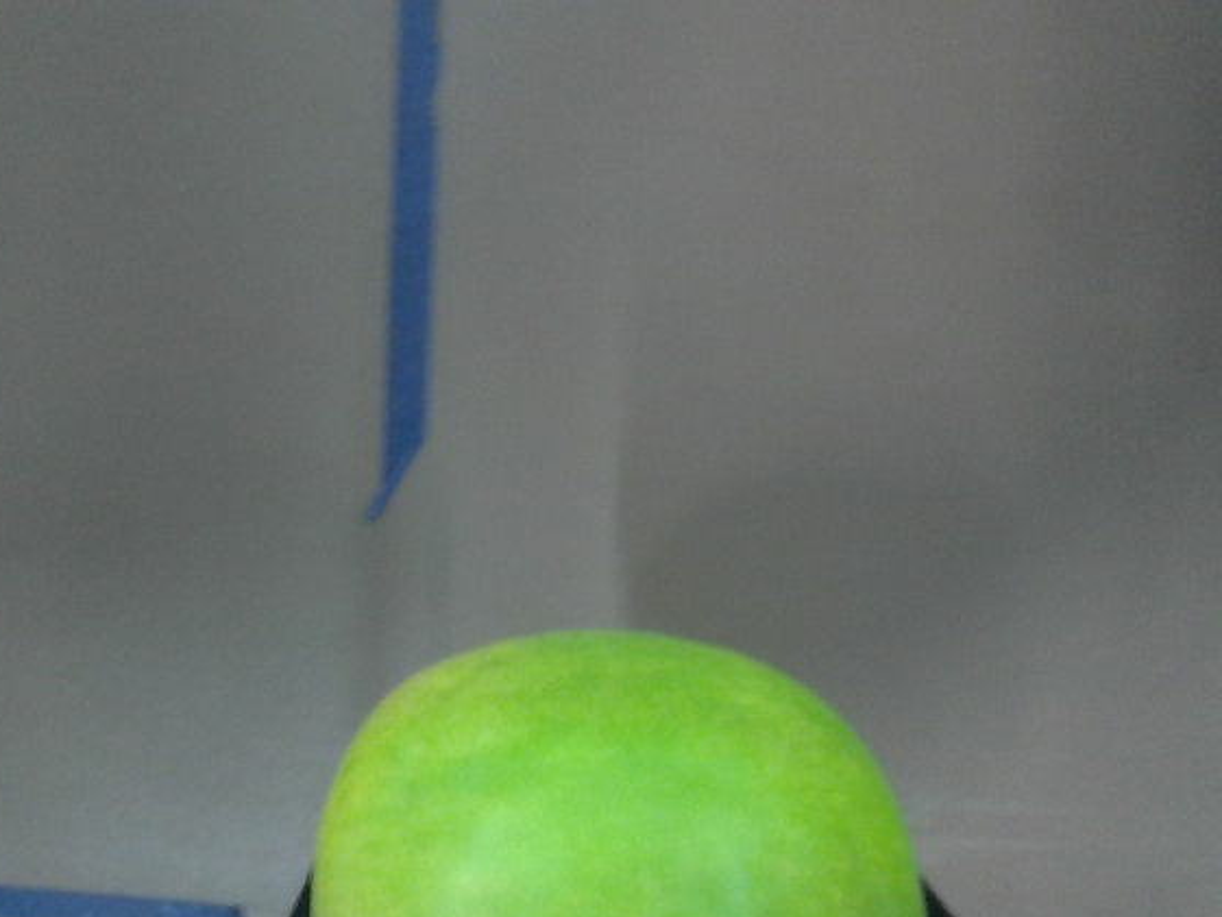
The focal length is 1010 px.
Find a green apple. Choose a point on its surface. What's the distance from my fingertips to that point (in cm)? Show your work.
Where the fingertips would meet: at (603, 887), depth: about 16.0 cm
Green apple: at (595, 837), depth: about 14.0 cm
Ahead = object depth - fingertip depth = 14.0 - 16.0 = -2.0 cm
Right of the fingertips: about -0.3 cm
Down from the fingertips: about -1.4 cm
Total distance = sqrt(ahead^2 + right^2 + down^2) = sqrt((-2.0)^2 + (-0.3)^2 + (-1.4)^2) = 2.5 cm
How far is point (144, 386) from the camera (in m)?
0.233
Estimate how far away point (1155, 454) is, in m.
0.209
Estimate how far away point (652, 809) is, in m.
0.142
